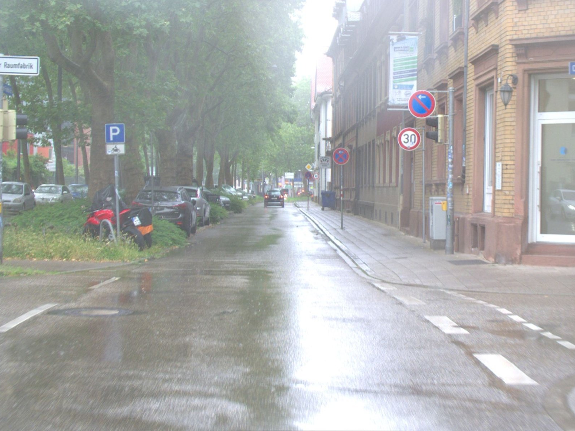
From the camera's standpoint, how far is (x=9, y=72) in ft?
78.3

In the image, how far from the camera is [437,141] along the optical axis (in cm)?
3184

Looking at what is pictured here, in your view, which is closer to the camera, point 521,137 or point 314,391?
point 314,391

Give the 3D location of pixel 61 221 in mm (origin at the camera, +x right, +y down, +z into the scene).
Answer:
(-5497, 153, 30001)

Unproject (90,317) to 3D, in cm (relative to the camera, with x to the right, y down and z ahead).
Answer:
(-352, 181, 2210)

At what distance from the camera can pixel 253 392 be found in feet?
29.2

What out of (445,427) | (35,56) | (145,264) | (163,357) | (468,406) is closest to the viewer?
(445,427)

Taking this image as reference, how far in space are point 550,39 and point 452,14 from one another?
10155 millimetres

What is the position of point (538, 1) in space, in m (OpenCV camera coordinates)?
(4.44, -3.75, 21.72)

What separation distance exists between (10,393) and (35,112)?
33.2 ft

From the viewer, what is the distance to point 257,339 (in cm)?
1152

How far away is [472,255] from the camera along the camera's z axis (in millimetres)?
24904

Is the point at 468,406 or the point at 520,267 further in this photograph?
the point at 520,267

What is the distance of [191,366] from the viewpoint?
9.94 meters

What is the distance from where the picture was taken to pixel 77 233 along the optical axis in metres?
29.2

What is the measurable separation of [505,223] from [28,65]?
9.61 metres

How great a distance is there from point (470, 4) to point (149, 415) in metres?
21.5

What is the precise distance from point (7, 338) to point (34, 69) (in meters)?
5.35

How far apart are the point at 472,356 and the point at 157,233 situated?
62.9 feet

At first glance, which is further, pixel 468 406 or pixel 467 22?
pixel 467 22

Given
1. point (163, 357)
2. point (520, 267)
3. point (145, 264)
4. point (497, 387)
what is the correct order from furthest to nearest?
1. point (145, 264)
2. point (520, 267)
3. point (163, 357)
4. point (497, 387)

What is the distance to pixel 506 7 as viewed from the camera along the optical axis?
2279 cm

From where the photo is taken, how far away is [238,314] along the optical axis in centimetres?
1385
